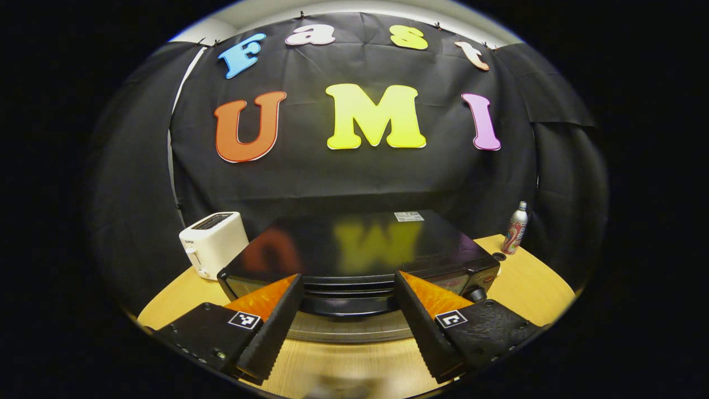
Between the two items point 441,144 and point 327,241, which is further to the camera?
point 441,144

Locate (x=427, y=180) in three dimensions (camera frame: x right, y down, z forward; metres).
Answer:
(0.271, -0.081, 0.615)

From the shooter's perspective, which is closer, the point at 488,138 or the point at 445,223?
the point at 445,223

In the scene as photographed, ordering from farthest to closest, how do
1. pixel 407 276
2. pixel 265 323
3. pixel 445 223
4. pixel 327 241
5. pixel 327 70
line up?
pixel 327 70, pixel 445 223, pixel 327 241, pixel 407 276, pixel 265 323

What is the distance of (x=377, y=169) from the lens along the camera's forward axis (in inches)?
23.90

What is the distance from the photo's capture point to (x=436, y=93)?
55.4cm

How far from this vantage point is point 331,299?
0.492 feet

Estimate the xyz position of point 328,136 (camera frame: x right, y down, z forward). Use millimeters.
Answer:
(-91, -251, 588)

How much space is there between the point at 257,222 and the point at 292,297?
1.961 feet

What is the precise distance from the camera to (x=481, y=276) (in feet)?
0.494

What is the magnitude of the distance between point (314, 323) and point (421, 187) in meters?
0.588

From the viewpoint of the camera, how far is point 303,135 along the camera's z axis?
0.578m

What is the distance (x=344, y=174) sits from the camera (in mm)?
606

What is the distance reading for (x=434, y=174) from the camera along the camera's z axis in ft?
2.007

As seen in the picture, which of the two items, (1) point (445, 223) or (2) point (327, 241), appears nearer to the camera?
(2) point (327, 241)

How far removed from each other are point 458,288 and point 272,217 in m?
0.623

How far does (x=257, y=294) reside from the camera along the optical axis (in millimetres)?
96

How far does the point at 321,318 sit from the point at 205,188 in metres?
0.755

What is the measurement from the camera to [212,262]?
323 mm

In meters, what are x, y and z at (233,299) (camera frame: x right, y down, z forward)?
(-0.157, 0.146, 0.155)

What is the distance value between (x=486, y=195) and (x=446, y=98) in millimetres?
507

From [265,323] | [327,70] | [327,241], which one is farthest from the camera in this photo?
[327,70]

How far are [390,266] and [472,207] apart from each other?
0.661 m
